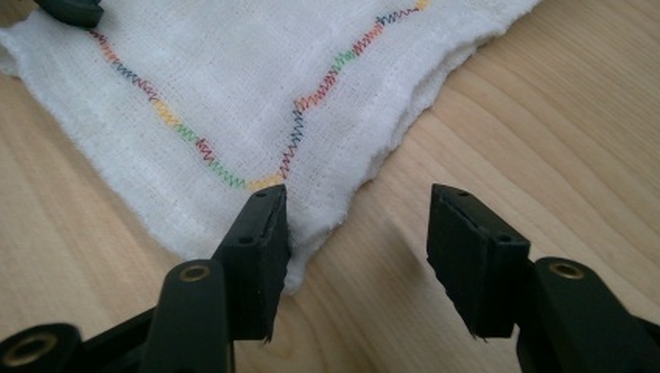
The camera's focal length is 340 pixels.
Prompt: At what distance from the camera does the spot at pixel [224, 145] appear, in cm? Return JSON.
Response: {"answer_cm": 10.5}

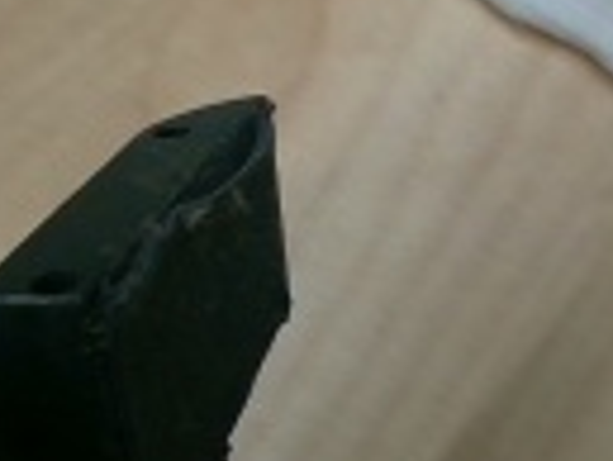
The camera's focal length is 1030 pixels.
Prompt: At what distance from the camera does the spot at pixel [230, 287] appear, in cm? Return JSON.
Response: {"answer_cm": 9.4}

